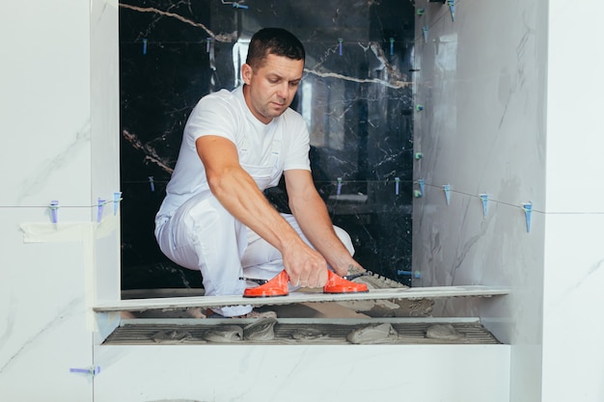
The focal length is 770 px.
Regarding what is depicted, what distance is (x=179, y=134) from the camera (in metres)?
3.64

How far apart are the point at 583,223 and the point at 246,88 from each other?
4.95 feet

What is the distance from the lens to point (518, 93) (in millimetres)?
2039

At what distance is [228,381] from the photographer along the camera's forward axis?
2092 millimetres

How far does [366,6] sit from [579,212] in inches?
80.8

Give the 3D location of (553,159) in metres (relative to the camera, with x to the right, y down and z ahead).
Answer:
(0.59, -0.10, 1.82)

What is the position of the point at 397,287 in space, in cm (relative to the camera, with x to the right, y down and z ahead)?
(31, 28, 251)

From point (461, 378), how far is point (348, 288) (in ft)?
1.28

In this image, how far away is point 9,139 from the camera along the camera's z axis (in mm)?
1962

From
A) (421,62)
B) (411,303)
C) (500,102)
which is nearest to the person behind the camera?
(500,102)

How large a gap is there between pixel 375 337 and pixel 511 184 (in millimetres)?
557

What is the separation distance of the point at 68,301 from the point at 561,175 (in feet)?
4.16

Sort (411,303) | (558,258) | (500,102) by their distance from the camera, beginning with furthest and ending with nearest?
(411,303) > (500,102) > (558,258)

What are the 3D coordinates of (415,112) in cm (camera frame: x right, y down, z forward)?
(54, -42, 367)

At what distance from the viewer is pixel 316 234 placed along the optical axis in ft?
9.69

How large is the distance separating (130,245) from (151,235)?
0.11 m

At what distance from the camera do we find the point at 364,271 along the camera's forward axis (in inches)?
104

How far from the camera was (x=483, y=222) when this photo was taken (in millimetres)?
2377

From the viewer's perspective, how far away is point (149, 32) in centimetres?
357

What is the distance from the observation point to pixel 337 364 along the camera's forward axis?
2100 mm

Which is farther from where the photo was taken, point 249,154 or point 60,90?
point 249,154

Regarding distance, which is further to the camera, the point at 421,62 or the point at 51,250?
the point at 421,62
